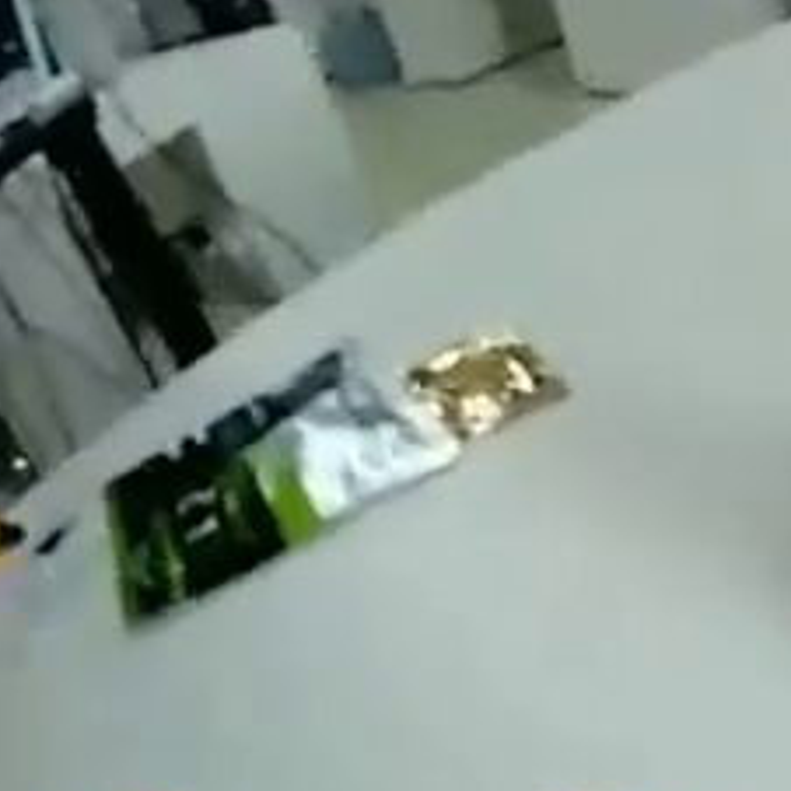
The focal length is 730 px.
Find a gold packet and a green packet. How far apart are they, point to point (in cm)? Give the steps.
Gold packet: pixel (491, 379), depth ≈ 33.2 cm
Green packet: pixel (320, 446), depth ≈ 34.1 cm
Gap in the image plane ≈ 8.5 cm
Depth gap = 34.1 - 33.2 = 0.9 cm
Distance = sqrt(gap in the image plane^2 + depth gap^2) = sqrt(8.5^2 + 0.9^2) = 8.5 cm
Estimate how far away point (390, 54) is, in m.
3.497
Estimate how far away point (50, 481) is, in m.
0.411
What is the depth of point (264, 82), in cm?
171.2
